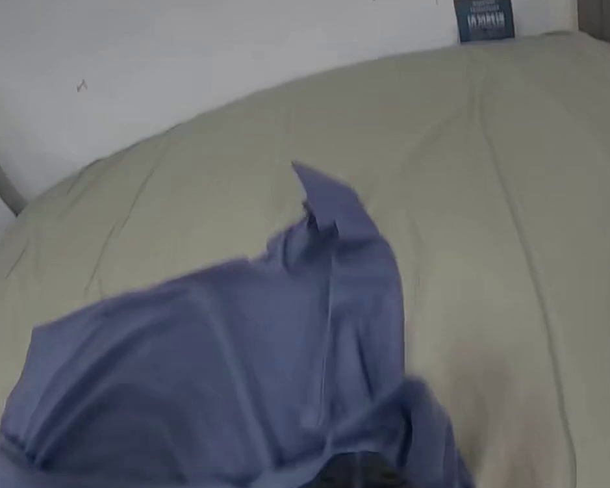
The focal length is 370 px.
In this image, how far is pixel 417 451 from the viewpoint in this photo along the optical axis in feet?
0.659

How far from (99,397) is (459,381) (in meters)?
0.364

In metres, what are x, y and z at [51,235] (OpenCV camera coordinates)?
(-0.643, -0.044, 0.808)

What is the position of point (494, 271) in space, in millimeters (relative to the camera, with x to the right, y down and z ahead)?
(171, 22, 304)

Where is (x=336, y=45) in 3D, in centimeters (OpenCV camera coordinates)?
(7.5, -58.8, 99.7)

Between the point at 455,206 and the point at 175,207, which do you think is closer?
the point at 455,206

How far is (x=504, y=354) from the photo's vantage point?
24.7cm

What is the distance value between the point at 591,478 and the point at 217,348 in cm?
33.0

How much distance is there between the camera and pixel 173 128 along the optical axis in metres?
1.036

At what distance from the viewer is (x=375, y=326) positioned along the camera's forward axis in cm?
30.2

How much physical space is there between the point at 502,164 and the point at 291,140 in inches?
14.40

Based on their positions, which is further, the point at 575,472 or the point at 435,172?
the point at 435,172

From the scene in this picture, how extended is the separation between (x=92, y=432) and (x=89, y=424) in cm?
1.0

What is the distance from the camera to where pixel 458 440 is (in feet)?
0.702

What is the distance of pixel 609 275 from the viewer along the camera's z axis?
254mm

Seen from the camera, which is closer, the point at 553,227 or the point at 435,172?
the point at 553,227

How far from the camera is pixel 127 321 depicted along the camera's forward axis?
16.00 inches

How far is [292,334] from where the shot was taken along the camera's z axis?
1.074ft

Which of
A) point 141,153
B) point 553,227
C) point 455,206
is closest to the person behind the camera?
point 553,227

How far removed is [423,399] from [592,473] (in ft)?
0.446

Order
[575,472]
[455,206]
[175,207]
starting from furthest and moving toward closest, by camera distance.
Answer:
[175,207]
[455,206]
[575,472]

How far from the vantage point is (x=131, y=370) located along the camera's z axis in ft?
1.165

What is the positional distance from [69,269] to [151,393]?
431mm
